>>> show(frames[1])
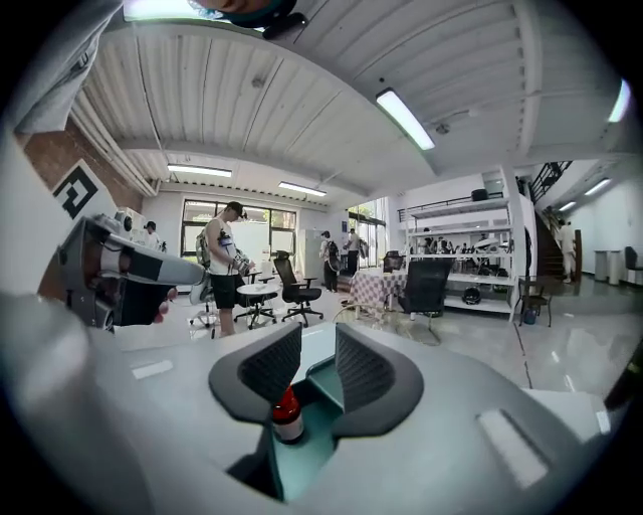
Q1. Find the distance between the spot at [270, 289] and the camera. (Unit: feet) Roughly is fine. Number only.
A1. 5

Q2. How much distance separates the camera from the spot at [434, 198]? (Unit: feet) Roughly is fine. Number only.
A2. 18

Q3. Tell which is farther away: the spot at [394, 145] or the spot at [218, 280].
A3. spot at [394, 145]

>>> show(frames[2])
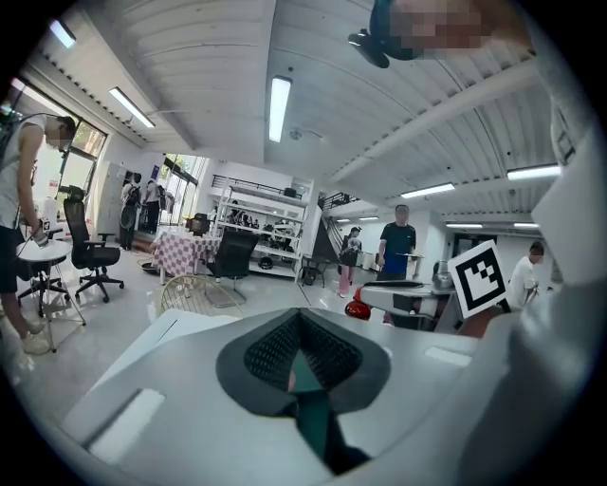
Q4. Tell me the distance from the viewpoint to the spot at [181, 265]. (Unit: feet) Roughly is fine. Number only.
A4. 5

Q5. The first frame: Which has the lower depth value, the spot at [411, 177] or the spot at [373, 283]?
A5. spot at [373, 283]

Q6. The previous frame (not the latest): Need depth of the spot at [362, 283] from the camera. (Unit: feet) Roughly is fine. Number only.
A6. 7

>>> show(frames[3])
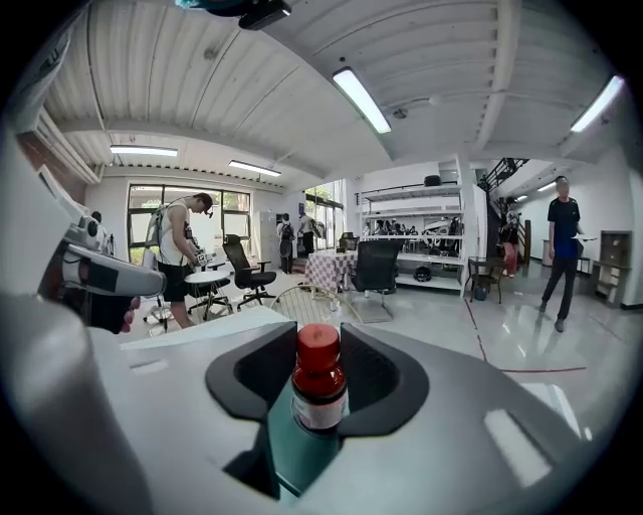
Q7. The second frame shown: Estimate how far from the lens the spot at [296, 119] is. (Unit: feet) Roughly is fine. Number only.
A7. 6

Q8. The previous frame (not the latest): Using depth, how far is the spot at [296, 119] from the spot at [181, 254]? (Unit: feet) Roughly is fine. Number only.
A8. 8

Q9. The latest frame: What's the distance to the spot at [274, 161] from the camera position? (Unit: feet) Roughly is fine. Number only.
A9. 9

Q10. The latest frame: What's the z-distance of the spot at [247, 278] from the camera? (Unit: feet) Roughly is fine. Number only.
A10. 6

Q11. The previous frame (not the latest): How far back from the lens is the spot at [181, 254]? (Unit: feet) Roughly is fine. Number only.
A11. 5

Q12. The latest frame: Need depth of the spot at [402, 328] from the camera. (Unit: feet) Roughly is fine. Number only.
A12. 5

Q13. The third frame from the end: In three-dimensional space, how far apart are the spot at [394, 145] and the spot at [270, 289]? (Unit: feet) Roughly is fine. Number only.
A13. 10

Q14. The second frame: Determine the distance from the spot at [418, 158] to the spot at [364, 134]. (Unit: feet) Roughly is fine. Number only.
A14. 4

